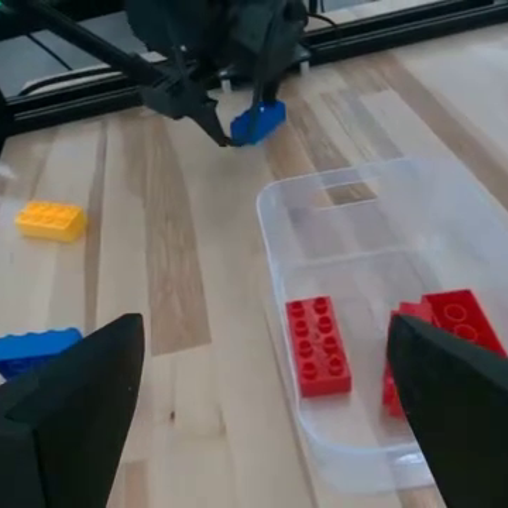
**Turn the photo upside down with a half-turn. Is the red block at (318, 346) then to the left or right of the yellow block at (54, 220)?**
left

**Turning the picture 90 degrees anticlockwise into portrait, which half would hold the yellow block at (54, 220), the bottom or top?**
bottom

**Suppose I rotate this shot 90° counterclockwise to make it portrait. Will the blue block at (19, 352) sit higher or lower in the frame than the red block at (318, 346)?**
lower

